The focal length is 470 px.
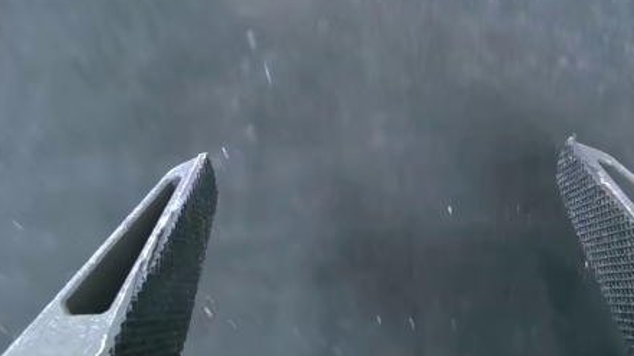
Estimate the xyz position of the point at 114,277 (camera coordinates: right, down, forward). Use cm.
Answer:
(-3.6, 1.8, 8.6)

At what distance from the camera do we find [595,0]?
0.25 metres

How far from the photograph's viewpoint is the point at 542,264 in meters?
0.20

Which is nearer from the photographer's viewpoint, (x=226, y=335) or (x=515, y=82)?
(x=226, y=335)

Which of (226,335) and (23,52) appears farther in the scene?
(23,52)

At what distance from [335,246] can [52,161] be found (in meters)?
0.16

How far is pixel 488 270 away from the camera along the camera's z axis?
7.88 inches

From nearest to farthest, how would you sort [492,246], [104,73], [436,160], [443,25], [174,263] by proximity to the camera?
[174,263] → [492,246] → [436,160] → [443,25] → [104,73]

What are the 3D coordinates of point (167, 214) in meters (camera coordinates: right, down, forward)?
(-0.031, 0.008, 0.099)

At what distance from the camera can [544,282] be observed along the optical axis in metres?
0.19

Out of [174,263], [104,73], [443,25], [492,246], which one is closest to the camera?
[174,263]

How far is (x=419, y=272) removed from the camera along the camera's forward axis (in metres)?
0.20

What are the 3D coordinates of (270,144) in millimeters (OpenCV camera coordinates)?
(-23, -18, 246)

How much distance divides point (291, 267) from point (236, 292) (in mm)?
27

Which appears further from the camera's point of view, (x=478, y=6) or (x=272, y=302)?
(x=478, y=6)

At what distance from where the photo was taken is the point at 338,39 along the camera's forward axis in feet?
0.88

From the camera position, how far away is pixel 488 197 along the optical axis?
214mm

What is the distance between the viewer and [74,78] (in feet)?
0.94

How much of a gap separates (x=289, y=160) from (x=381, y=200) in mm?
52

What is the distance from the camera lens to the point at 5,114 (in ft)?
0.93

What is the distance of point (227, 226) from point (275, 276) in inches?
1.40

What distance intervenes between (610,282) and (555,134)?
0.482 feet

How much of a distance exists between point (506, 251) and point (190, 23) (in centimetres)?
22.6
